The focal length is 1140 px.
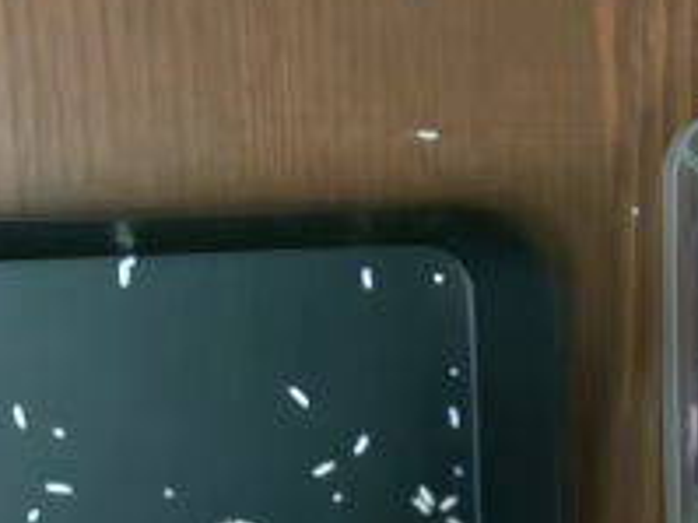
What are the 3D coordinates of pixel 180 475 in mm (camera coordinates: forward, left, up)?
(310, 46, -59)

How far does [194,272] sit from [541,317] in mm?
99

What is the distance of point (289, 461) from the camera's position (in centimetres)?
31.6

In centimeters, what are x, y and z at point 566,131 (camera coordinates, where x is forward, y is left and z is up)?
(33.6, -6.4, 3.8)

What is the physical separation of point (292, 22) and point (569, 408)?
13.6 centimetres

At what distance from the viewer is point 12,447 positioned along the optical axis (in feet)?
0.993

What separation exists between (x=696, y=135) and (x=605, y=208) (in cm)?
3.5

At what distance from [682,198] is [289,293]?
0.395 feet

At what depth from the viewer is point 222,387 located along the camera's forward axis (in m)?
0.313

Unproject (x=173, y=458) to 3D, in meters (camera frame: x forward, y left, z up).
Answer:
(0.310, 0.048, -0.054)

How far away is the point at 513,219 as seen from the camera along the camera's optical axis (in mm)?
332

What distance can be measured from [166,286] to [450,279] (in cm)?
7.9

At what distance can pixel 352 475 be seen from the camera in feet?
1.048

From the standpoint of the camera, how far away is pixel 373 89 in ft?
1.065

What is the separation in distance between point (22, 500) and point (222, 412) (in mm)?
58

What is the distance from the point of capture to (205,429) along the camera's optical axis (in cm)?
31.2

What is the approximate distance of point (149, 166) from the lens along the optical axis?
1.026ft

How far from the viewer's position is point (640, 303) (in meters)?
0.339
